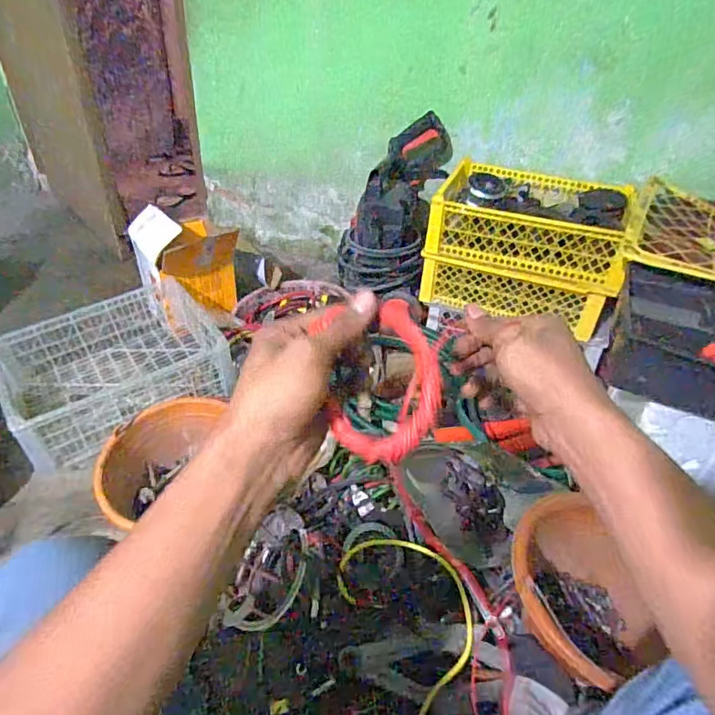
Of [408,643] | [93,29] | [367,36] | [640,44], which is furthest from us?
[93,29]

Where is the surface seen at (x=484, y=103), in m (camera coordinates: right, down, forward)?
(0.311, -0.620, 1.242)

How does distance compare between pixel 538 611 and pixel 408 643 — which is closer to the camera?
pixel 538 611

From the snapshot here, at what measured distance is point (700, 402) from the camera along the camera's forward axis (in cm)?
84.5

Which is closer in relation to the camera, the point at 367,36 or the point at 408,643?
the point at 408,643

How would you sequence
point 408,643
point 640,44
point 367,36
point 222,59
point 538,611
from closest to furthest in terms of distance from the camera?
1. point 538,611
2. point 408,643
3. point 640,44
4. point 367,36
5. point 222,59

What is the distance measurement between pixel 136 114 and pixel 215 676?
84.26 inches

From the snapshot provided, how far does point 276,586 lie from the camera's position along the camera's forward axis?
0.802 m

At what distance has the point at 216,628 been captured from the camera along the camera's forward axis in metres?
0.743

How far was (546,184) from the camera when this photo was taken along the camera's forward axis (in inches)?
48.38

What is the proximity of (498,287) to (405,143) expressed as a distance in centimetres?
43.9

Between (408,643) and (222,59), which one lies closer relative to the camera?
(408,643)

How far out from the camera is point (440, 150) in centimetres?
130.0

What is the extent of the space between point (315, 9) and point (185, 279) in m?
0.755

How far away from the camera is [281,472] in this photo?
29.5 centimetres

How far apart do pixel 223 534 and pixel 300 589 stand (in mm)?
588

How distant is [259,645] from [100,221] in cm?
137.3

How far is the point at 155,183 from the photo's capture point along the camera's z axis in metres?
2.203

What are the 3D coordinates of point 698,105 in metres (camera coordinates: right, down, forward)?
(0.687, -0.508, 1.026)

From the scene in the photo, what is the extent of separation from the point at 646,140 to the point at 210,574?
4.041ft

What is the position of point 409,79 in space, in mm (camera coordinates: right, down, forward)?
(132, -698, 1279)

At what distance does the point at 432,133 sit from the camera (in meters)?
1.276

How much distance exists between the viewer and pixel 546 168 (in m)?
1.254
